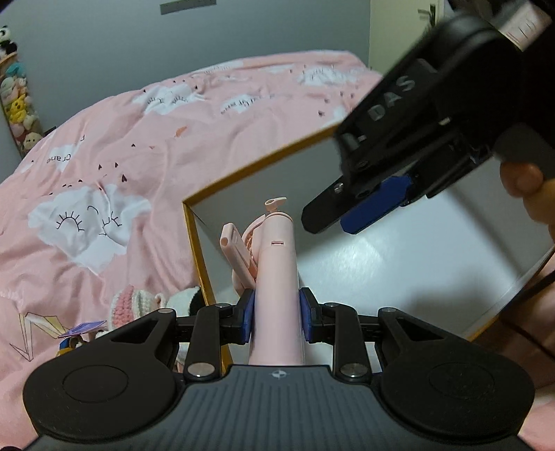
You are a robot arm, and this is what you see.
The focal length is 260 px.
the spot at column 306, row 258 observed depth (m) = 0.30
d(the spot at column 306, row 258, the spot at column 162, row 252) (m) = 0.19
straight-line distance the spot at column 383, row 163 to the spot at column 55, row 237 (m) = 0.43
closer one (the spot at column 162, row 252, the spot at column 383, row 163) = spot at column 383, row 163
camera depth of the spot at column 256, row 92 (m) = 0.72
